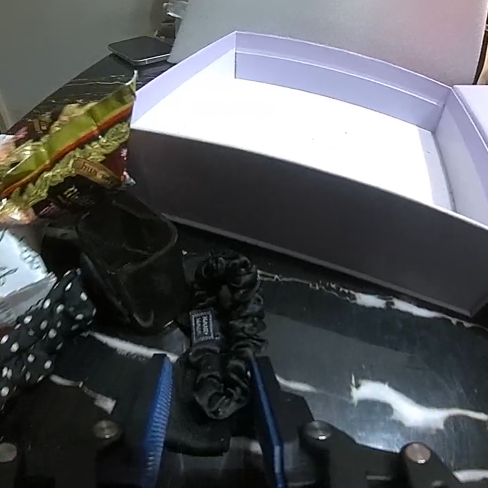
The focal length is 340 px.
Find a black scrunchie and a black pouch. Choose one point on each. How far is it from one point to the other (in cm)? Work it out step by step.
Black scrunchie: at (227, 335), depth ≈ 13.1 cm
Black pouch: at (129, 258), depth ≈ 12.8 cm
Gap across the image ≈ 4.8 cm
Depth gap = 13.1 − 12.8 = 0.3 cm
Straight-line distance = √(gap across the image² + depth gap²) = √(4.8² + 0.3²) = 4.8 cm
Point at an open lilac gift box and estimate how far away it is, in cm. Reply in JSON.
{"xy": [294, 127], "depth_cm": 25.2}
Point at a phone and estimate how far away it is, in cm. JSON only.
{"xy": [139, 49], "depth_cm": 39.4}
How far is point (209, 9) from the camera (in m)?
0.315
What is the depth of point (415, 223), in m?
0.126
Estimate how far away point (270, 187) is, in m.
0.148
